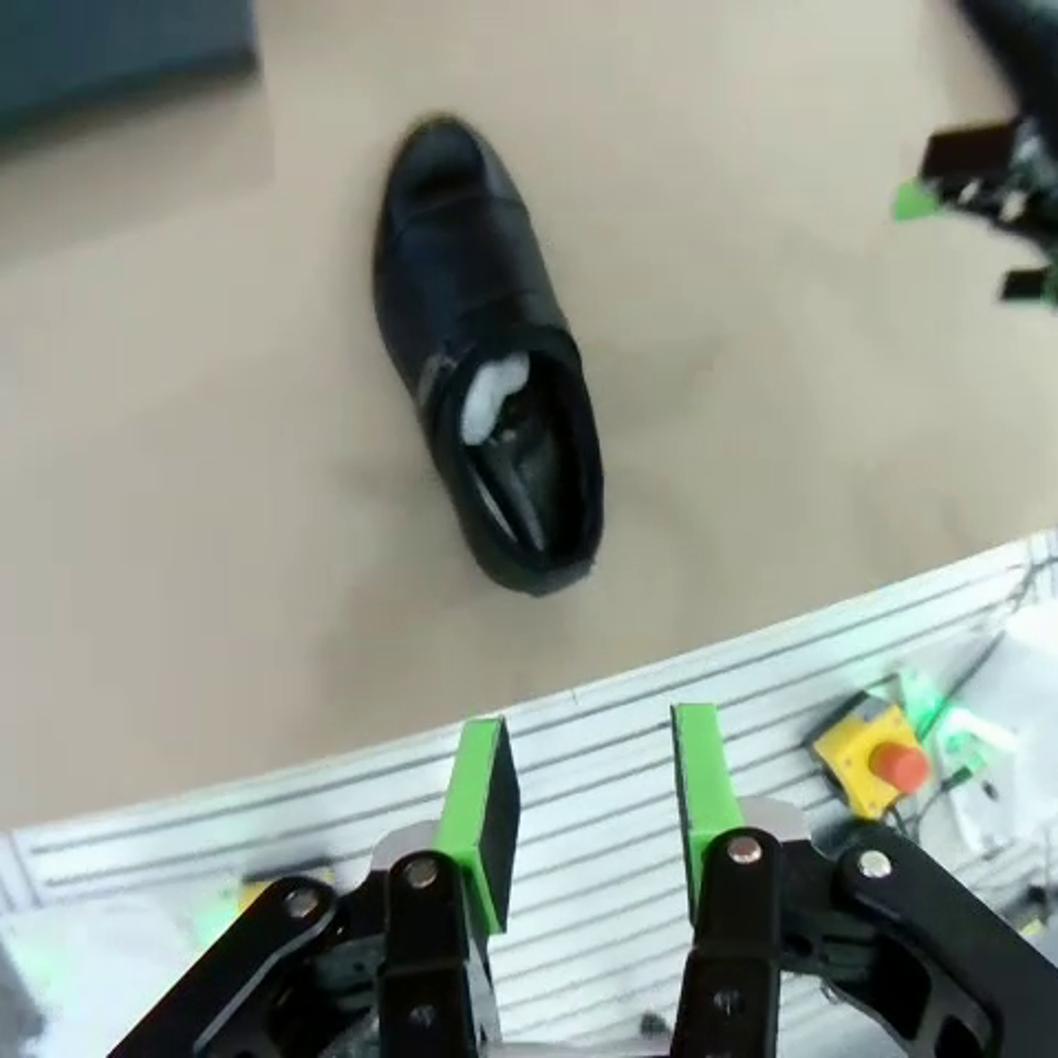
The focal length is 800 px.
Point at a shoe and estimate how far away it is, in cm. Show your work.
Pixel: (483, 439)
Edges: (409, 386), (568, 327)
Span in the image = √((568 − 409)² + (386 − 327)²) = 170 px
Actual span ≈ 8.6 cm
Depth = focal length × actual span ÷ span in the image = 800 × 8.6 ÷ 170 = 40.5 cm
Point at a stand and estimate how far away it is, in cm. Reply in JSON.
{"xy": [78, 65], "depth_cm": 31.3}
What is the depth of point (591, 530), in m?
0.392
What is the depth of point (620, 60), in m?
0.460
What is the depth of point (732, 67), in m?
0.481
